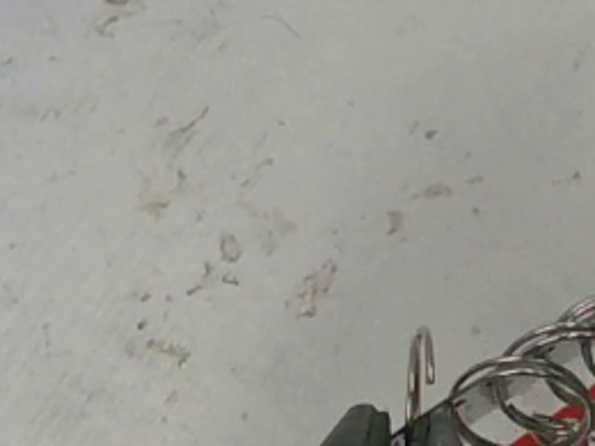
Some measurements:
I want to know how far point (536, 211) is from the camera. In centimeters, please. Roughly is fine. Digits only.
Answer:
31
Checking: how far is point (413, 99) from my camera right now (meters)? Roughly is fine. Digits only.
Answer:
0.34
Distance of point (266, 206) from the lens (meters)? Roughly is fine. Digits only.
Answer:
0.34
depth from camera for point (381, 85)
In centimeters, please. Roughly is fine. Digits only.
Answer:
34
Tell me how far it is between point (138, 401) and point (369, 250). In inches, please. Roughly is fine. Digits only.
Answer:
3
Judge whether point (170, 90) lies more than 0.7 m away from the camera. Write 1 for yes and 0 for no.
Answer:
0
